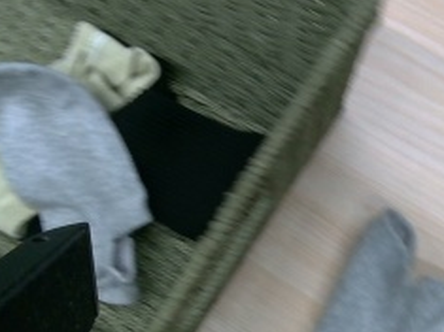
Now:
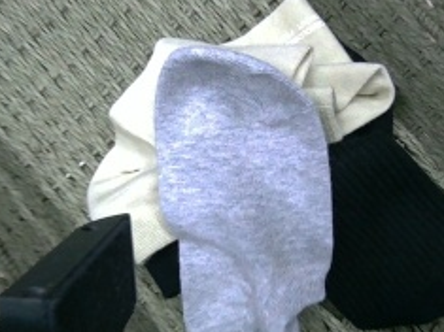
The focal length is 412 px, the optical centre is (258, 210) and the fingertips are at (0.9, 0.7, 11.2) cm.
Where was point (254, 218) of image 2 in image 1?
[70, 172]
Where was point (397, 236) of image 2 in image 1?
[186, 159]
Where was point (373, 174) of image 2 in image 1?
[153, 122]
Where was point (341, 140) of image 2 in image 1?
[125, 106]
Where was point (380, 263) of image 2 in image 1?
[182, 181]
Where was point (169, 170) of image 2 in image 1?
[6, 158]
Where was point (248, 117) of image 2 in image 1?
[49, 107]
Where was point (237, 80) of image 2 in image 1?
[30, 84]
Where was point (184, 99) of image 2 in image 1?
[0, 107]
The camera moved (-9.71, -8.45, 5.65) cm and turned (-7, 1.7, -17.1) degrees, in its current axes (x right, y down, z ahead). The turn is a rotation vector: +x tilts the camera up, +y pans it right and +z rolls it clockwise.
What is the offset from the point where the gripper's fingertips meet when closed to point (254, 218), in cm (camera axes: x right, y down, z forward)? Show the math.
Match in image 1: (70, 172)
Lens distortion: small
Without the rotation = (70, 172) rotated by (7, -1.7, 17.1) degrees = (78, 62)
Parallax in x = 78 − 254 = -176 px
Pixels from centre = 78 − 258 = -180 px
Depth = (focal length × move right − pixels from centre × move ahead) ÷ parallax = (412 × (-9.71) − (-180) × 5.65) ÷ (-176) = (-4000.52 − (-1017)) ÷ (-176) = -2983.52 ÷ (-176) = 17.0 cm
Right of the camera = (x − centre x) × depth ÷ focal length = (254 − 258) × 17.0 ÷ 412 = -0.2 cm
Down from the camera = (y − centre y) × depth ÷ focal length = (218 − 210) × 17.0 ÷ 412 = 0.3 cm
Offset = (right, down, depth) − fingertips = (-0.2, 0.3, 17.0) − (0.9, 0.7, 11.2) = (-1.1, -0.4, 5.8) cm
Between the fingers? no
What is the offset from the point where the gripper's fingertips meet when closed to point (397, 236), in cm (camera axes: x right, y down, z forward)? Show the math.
Match in image 1: (186, 159)
Lens distortion: small
Without the rotation = (186, 159) rotated by (7, -1.7, 17.1) degrees = (198, 86)
Parallax in x = 198 − 397 = -199 px
Pixels from centre = 198 − 258 = -60 px
Depth = (focal length × move right − pixels from centre × move ahead) ÷ parallax = (412 × (-9.71) − (-60) × 5.65) ÷ (-199) = (-4000.52 − (-339)) ÷ (-199) = -3661.52 ÷ (-199) = 18.4 cm
Right of the camera = (x − centre x) × depth ÷ focal length = (397 − 258) × 18.4 ÷ 412 = 6.2 cm
Down from the camera = (y − centre y) × depth ÷ focal length = (236 − 210) × 18.4 ÷ 412 = 1.2 cm
Offset = (right, down, depth) − fingertips = (6.2, 1.2, 18.4) − (0.9, 0.7, 11.2) = (5.3, 0.5, 7.2) cm
Between the fingers? no
